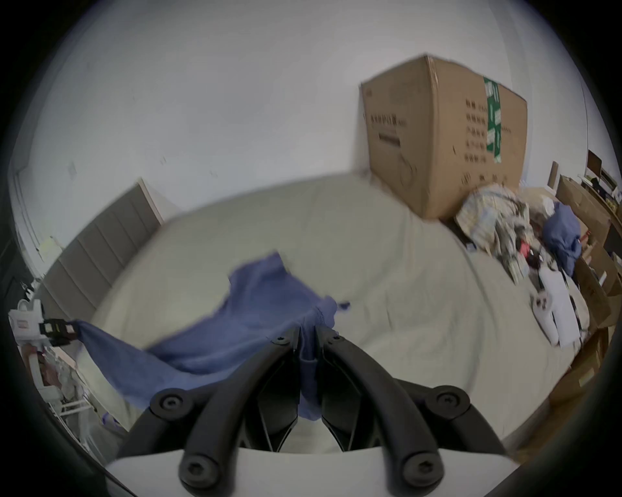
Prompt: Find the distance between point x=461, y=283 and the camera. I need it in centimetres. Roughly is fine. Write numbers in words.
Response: thirty-three centimetres

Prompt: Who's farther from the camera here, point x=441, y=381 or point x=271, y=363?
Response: point x=441, y=381

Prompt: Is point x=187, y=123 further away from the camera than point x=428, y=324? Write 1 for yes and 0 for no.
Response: 1

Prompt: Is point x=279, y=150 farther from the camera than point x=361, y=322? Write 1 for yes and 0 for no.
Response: 1

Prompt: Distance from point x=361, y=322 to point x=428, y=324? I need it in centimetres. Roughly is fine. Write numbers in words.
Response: thirteen centimetres

